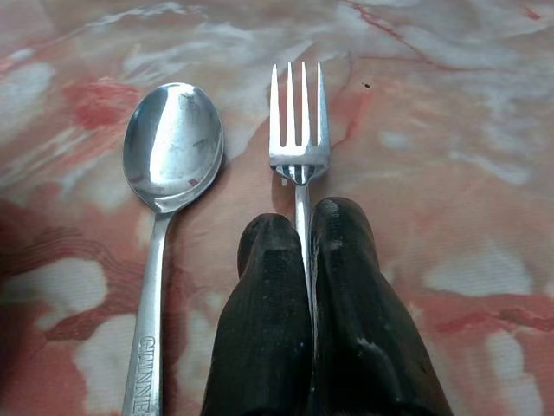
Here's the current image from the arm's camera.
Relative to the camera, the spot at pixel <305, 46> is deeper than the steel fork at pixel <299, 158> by 3.0 in.
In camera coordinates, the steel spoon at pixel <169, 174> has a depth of 5.0 in.
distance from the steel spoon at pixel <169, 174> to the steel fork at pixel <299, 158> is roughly 1.9 in
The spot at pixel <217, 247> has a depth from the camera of 4.9 in.
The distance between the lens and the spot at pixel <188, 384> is 3.8 in.
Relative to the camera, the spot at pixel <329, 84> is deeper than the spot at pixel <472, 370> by 3.4 in.
